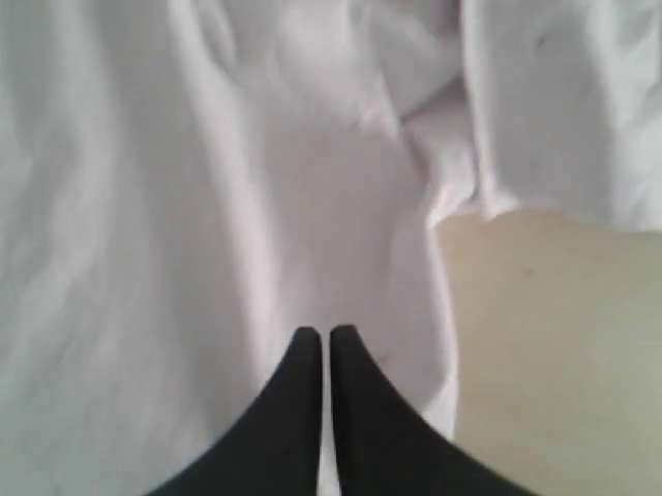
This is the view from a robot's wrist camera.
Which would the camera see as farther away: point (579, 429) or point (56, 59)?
Point (579, 429).
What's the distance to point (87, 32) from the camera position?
221 mm.
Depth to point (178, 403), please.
232 mm.
